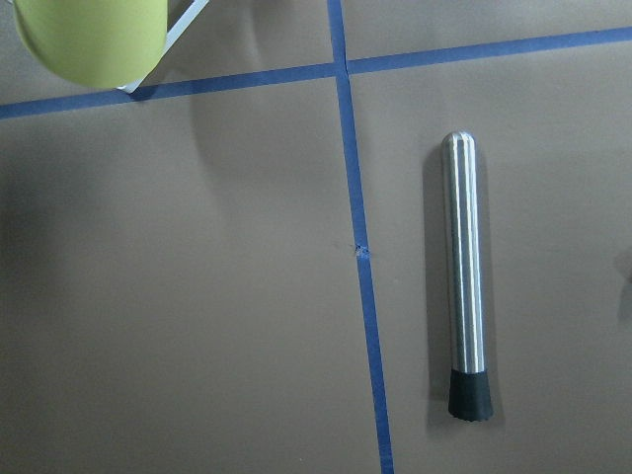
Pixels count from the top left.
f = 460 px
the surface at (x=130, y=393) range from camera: 355 mm
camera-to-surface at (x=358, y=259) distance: 347 mm
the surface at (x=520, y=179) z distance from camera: 342 mm
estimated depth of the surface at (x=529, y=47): 332 mm
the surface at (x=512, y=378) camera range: 357 mm
